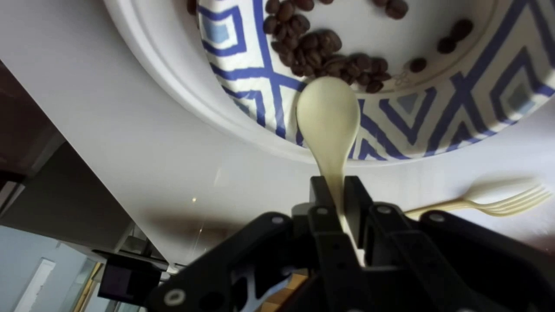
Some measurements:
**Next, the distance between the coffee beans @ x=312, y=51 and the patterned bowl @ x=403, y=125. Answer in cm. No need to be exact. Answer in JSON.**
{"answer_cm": 6}

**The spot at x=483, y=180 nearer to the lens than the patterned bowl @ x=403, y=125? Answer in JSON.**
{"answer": false}

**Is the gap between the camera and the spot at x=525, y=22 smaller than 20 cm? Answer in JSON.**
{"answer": true}

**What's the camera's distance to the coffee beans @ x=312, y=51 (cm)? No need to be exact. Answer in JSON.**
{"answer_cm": 17}

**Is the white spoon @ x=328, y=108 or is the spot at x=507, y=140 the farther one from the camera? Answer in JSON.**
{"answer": "spot at x=507, y=140"}

